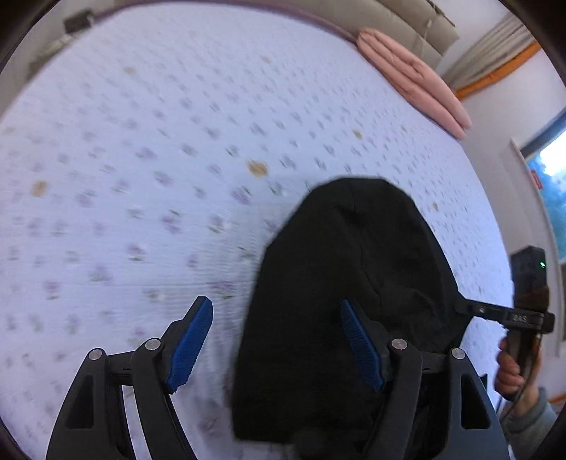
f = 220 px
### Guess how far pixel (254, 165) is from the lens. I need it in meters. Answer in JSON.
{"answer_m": 0.187}

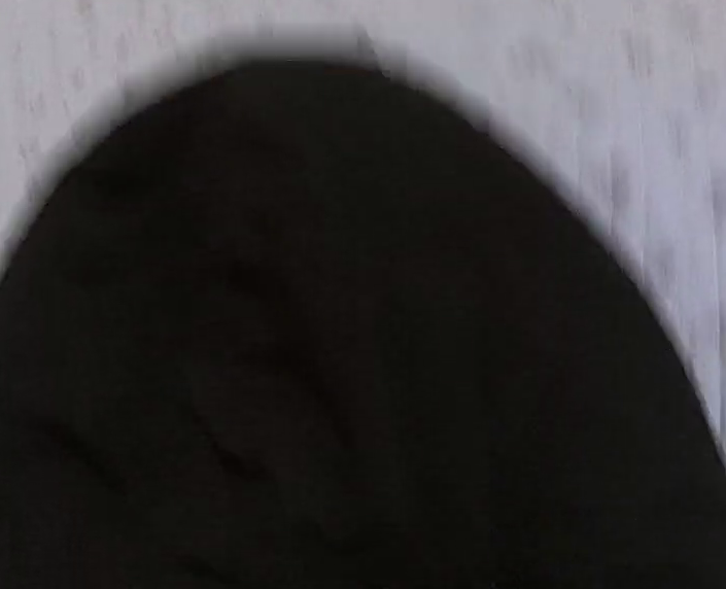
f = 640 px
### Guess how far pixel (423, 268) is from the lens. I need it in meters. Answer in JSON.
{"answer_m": 0.185}

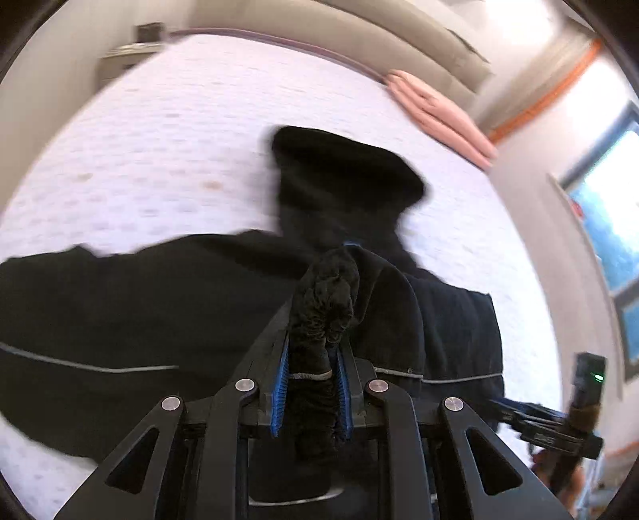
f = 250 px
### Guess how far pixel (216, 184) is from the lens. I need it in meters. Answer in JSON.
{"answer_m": 0.283}

